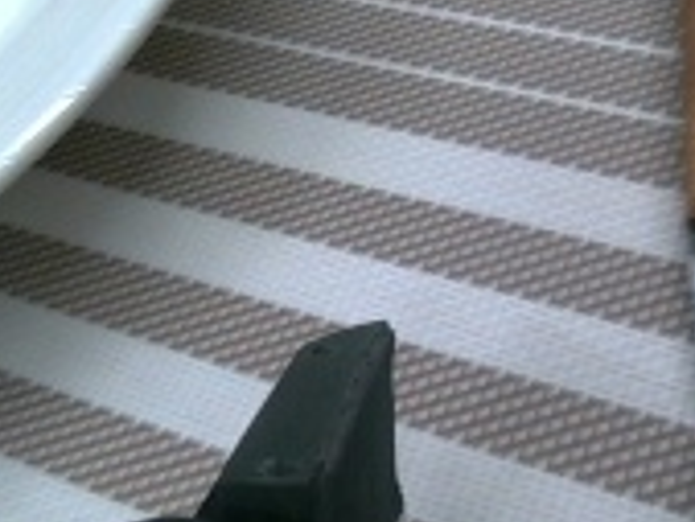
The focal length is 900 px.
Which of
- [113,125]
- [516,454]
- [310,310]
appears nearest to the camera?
[516,454]

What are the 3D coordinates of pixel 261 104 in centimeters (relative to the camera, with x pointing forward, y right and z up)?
(15.1, -1.3, 2.5)

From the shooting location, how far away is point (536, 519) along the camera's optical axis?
10.3 cm

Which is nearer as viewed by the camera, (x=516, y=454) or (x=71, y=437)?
(x=516, y=454)

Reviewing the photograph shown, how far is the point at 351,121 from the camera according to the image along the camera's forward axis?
0.470ft

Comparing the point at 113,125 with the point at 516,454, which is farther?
the point at 113,125

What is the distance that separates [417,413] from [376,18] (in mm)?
71

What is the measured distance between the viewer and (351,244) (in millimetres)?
131

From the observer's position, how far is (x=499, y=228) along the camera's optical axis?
125 millimetres

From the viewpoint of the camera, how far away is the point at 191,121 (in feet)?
0.503

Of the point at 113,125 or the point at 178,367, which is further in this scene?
the point at 113,125

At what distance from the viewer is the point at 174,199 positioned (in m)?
0.146

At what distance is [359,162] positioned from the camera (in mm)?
139

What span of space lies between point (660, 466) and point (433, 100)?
6.7 cm

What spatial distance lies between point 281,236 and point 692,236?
59 millimetres

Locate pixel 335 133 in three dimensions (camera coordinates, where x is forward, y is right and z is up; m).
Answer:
(0.143, -0.001, 0.019)

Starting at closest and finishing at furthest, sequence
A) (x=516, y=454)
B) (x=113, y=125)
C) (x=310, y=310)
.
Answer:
(x=516, y=454)
(x=310, y=310)
(x=113, y=125)

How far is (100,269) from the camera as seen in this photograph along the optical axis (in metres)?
0.143

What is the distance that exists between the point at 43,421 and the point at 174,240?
0.032m

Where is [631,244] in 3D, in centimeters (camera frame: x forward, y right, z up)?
(11.7, 3.8, 0.2)

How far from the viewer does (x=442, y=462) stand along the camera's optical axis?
0.362 ft

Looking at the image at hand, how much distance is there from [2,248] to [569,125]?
3.53 inches
